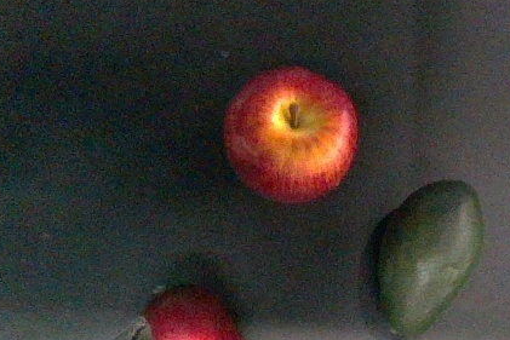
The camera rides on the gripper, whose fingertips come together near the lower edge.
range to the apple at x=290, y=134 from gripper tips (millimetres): 195
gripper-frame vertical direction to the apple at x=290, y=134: down
